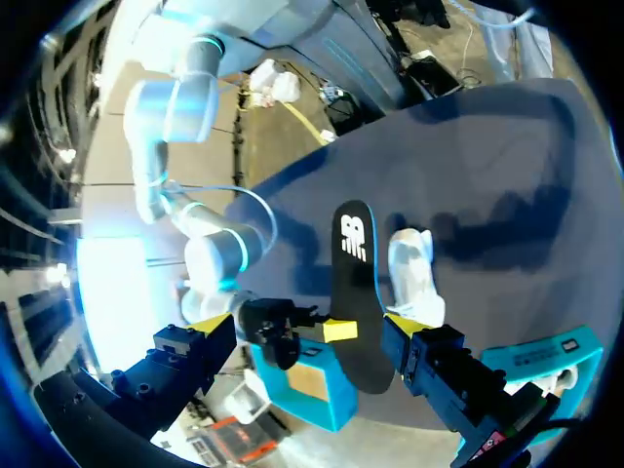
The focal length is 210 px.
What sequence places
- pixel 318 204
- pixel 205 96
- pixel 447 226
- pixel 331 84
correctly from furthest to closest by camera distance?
pixel 331 84, pixel 318 204, pixel 447 226, pixel 205 96

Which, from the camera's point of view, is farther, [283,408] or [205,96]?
[283,408]

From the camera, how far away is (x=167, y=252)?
5.469ft

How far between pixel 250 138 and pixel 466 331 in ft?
8.621

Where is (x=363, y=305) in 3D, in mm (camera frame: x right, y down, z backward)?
(62, 79, -229)

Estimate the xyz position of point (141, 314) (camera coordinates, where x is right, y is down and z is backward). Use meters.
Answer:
(-1.280, 0.574, -1.098)

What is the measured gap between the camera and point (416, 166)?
43.4 cm

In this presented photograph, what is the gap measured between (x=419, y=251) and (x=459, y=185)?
19.1 cm

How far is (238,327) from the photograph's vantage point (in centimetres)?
30.2

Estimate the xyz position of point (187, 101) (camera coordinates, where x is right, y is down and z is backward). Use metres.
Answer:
(-0.213, -0.239, -0.252)

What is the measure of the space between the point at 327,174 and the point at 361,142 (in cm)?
14.5

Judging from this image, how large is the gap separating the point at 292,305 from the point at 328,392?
0.371 meters

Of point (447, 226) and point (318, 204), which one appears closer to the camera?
point (447, 226)

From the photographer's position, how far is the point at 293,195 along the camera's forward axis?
2.324ft

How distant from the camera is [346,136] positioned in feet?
1.829

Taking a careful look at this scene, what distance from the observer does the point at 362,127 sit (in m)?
0.521

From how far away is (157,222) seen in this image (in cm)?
160.7

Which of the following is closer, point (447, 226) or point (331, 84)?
point (447, 226)

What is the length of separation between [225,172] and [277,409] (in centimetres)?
336.0

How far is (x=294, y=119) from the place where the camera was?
1740mm

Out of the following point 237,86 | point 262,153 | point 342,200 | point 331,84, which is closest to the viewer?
point 342,200

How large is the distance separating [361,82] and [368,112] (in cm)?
36.1

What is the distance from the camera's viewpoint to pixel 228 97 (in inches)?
87.82
